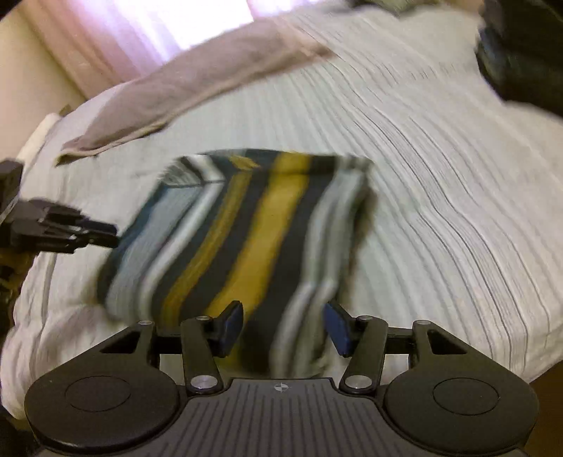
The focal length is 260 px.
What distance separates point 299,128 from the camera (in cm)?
35.6

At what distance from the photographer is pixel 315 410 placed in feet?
0.152

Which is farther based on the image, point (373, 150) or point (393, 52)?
point (393, 52)

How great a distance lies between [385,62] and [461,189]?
338mm

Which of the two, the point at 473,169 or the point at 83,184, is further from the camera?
the point at 83,184

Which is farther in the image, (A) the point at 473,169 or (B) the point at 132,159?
(B) the point at 132,159

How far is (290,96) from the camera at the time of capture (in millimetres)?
406

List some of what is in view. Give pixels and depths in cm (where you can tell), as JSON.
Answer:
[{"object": "bed", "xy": [439, 210], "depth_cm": 22.6}, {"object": "garment", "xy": [264, 228]}]

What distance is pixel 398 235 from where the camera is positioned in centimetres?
22.7

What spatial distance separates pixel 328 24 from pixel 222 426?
33.81 inches

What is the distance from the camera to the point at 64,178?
1.639 ft

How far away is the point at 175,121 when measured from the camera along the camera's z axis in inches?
19.86

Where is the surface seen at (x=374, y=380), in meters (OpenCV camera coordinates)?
(0.024, 0.035, 0.056)

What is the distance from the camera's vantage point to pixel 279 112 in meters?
0.391

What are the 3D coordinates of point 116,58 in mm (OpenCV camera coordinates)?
(-1079, -1227, 1165)

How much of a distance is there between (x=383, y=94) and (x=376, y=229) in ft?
0.857

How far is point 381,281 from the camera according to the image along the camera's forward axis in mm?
206

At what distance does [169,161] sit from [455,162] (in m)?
0.444
